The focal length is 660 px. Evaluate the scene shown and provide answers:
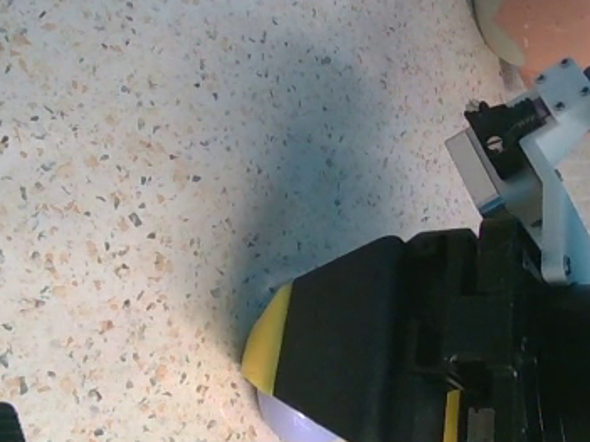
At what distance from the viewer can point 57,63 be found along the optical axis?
0.186 meters

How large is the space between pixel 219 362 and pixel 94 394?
0.048 meters

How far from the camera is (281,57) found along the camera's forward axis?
25.9 cm

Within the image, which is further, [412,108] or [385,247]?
[412,108]

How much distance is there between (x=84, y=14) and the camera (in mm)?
193

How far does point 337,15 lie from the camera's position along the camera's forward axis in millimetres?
288

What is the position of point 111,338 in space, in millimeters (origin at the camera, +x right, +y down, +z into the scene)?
(-53, 34, 194)

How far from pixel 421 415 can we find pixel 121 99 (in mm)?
127

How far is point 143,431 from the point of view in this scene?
20.0 centimetres

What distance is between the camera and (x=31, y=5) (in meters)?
0.181

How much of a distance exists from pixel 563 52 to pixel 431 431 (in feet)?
0.888

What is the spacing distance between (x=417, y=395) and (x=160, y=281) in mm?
87

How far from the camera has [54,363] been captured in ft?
0.592

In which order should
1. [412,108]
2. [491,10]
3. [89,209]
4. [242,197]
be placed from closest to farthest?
[89,209], [242,197], [412,108], [491,10]

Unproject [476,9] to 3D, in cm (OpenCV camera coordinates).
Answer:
(11.2, -13.1, 39.5)

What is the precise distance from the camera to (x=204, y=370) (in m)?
0.220

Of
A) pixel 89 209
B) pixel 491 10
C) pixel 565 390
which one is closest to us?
pixel 565 390

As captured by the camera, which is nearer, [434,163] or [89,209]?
[89,209]

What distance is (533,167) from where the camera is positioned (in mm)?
207

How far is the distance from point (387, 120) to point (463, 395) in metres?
0.165

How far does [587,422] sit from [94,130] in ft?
0.518

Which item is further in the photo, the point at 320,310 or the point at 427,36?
the point at 427,36

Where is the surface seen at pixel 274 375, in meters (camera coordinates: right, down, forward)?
(-0.006, 0.046, 0.197)
